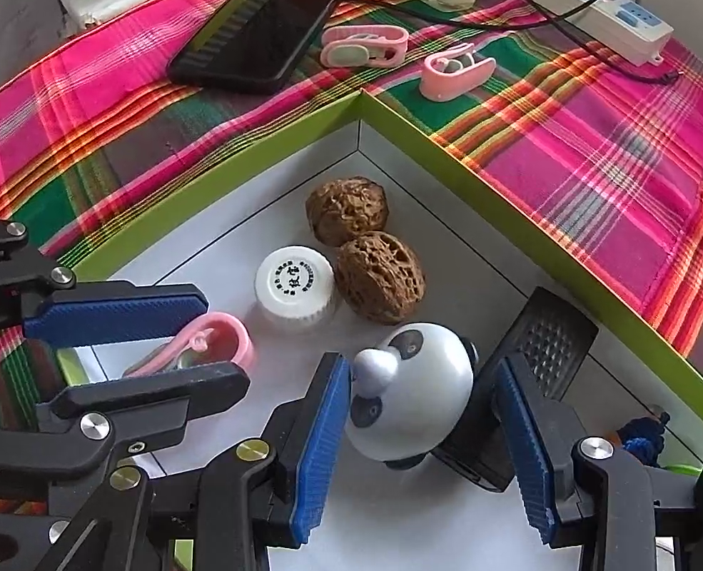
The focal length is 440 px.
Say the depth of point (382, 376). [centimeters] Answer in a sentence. In camera coordinates, point (382, 376) has a depth of 12.1 cm.
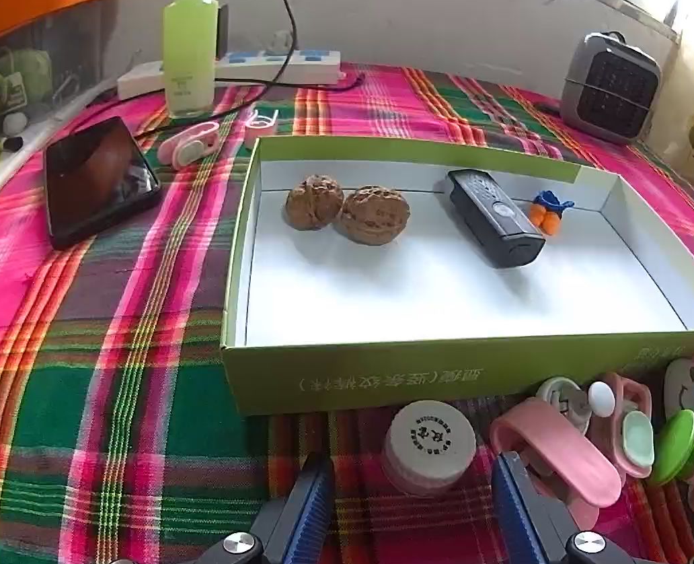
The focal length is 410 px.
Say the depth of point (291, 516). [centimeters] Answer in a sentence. In camera coordinates, point (291, 516) has a depth of 8.2 cm.
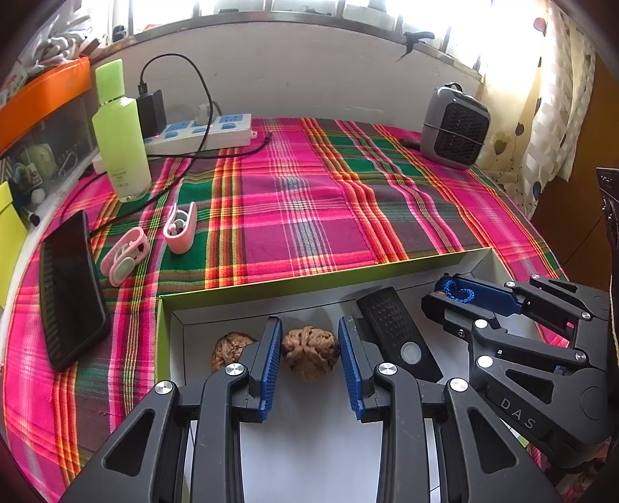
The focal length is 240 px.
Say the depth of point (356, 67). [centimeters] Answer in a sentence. In camera coordinates, point (356, 67) has a depth of 36.4 cm.
